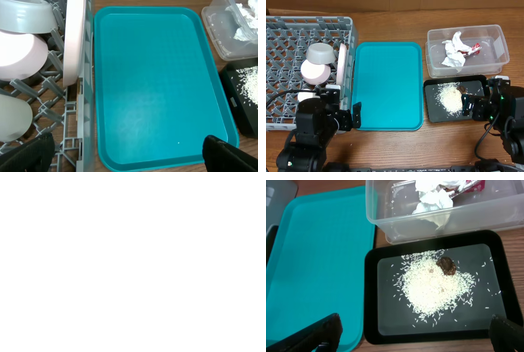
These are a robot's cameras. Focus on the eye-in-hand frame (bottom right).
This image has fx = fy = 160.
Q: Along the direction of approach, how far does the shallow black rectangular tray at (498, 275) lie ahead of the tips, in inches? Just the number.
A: 7.6
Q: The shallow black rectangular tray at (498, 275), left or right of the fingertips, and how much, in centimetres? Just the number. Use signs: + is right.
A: +16.2
